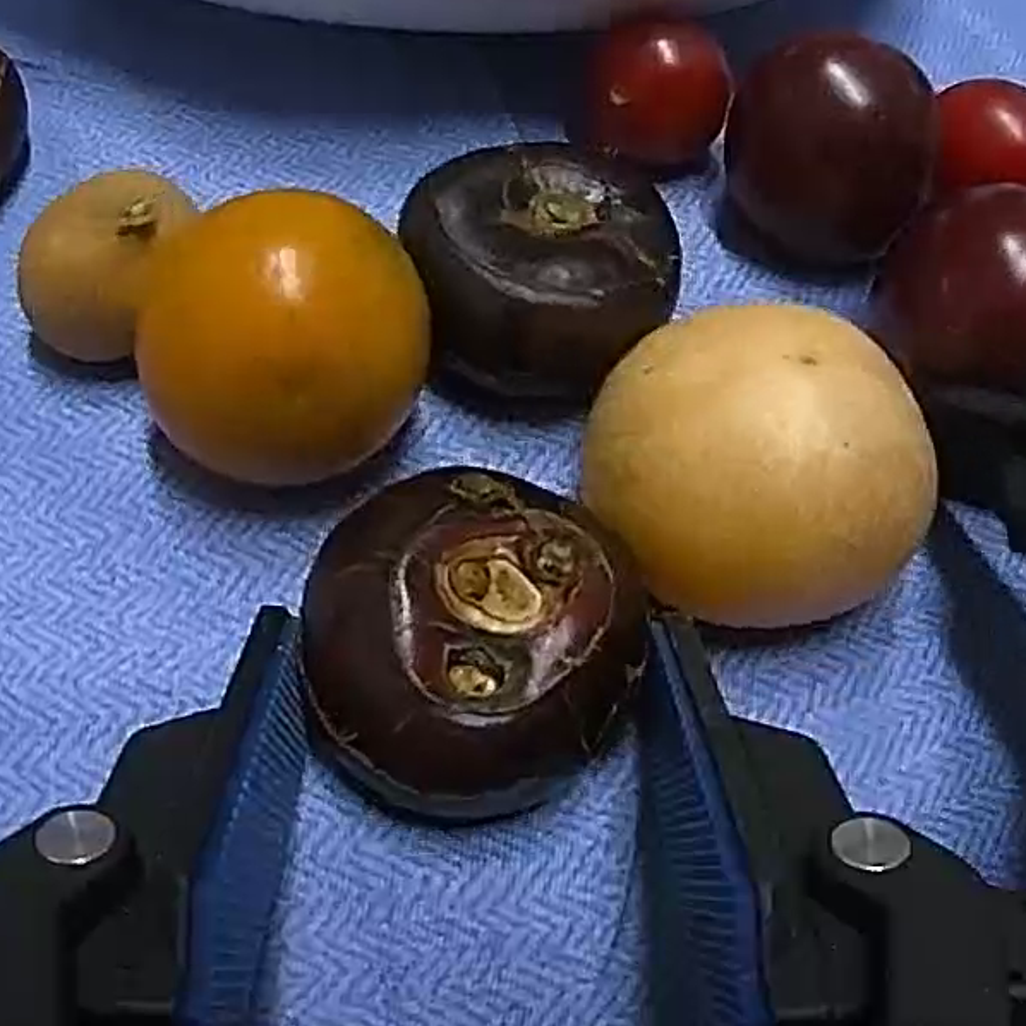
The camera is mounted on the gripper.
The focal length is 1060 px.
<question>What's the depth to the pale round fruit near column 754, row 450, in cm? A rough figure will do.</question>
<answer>12</answer>
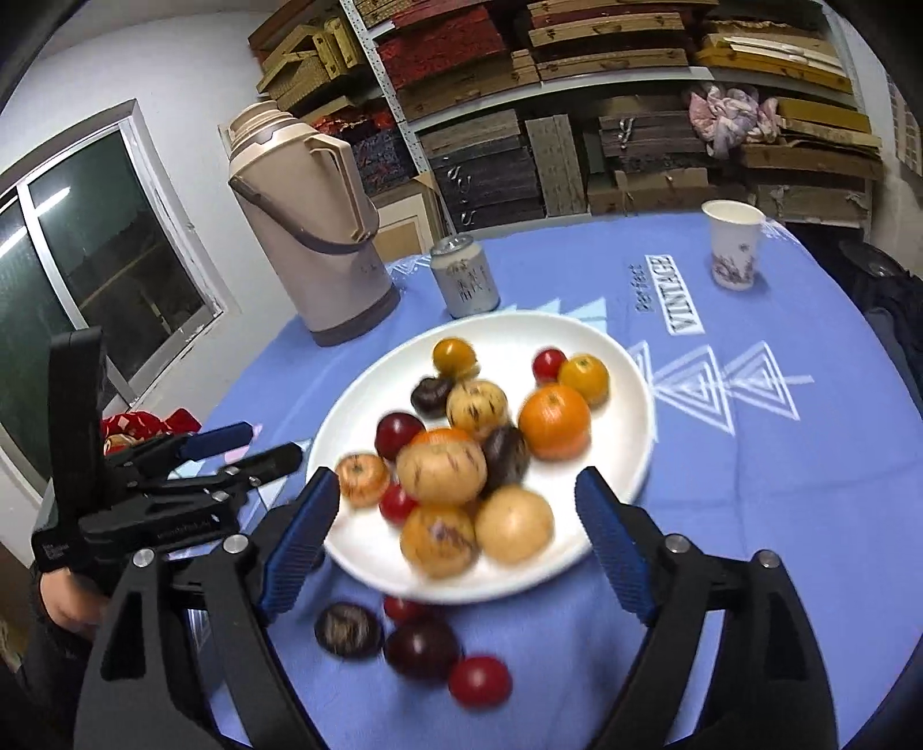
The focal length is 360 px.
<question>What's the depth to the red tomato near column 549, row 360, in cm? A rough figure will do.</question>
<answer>26</answer>
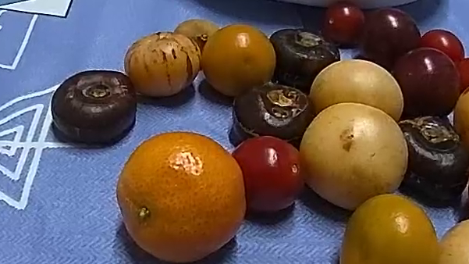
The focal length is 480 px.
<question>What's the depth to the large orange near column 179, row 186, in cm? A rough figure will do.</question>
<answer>16</answer>
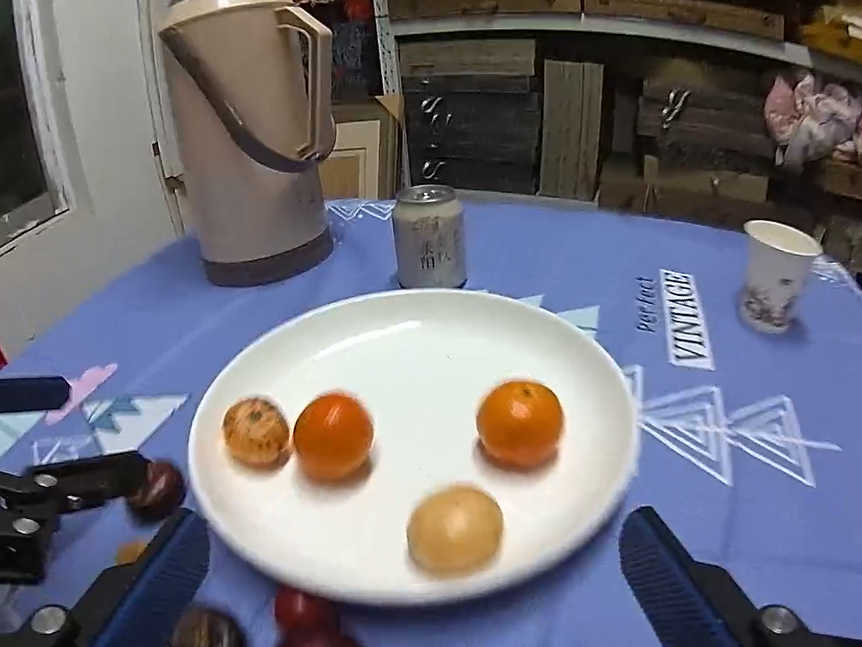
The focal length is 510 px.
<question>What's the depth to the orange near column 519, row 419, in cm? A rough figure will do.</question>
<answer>25</answer>
